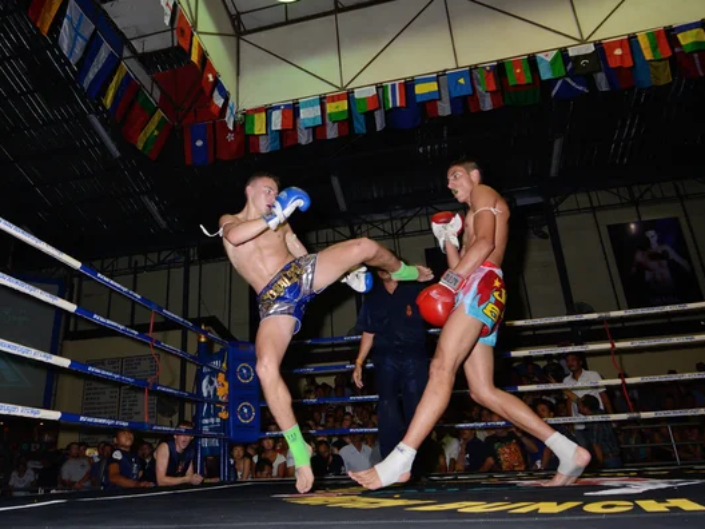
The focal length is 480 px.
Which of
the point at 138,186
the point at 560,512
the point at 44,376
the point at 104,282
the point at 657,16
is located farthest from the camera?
the point at 138,186

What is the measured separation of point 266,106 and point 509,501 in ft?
18.2

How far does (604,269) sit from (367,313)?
32.8 feet

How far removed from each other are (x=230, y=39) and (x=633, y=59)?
4.81 metres

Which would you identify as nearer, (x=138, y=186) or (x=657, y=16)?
(x=657, y=16)

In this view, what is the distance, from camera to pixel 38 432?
398 inches

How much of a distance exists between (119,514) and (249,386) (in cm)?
252

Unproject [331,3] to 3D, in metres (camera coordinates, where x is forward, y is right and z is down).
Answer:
(6.37, -0.27, -3.40)

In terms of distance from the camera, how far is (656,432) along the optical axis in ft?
21.9

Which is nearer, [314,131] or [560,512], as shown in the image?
[560,512]

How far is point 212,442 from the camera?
3.92 meters

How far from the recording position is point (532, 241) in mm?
11763

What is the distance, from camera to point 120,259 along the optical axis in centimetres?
1341

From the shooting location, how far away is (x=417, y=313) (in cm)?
307

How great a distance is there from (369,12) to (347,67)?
0.87 metres

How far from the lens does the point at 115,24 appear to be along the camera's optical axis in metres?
5.74

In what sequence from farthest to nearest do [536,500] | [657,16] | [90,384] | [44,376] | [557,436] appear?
[90,384]
[44,376]
[657,16]
[557,436]
[536,500]

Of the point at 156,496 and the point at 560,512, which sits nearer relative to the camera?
the point at 560,512

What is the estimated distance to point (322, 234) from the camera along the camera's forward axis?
42.3 feet

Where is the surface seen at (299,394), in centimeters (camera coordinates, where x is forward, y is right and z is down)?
(1090, -120, 296)

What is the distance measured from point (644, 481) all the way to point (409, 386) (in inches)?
51.8

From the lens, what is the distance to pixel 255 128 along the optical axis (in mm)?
5955

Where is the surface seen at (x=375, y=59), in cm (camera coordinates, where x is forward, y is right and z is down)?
(599, 28, -251)
